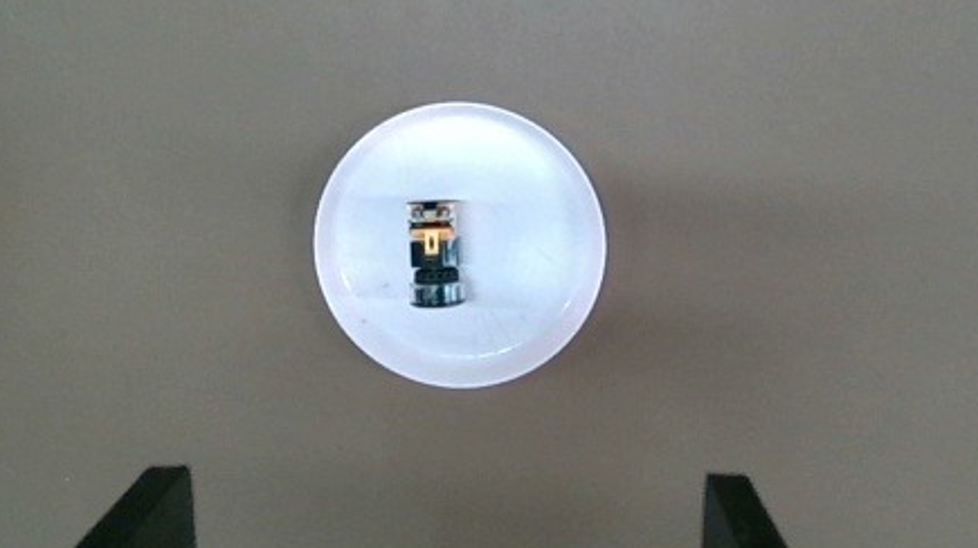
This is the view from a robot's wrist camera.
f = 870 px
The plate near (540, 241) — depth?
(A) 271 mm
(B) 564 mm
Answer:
B
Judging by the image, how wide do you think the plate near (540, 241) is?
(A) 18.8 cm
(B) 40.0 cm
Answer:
A
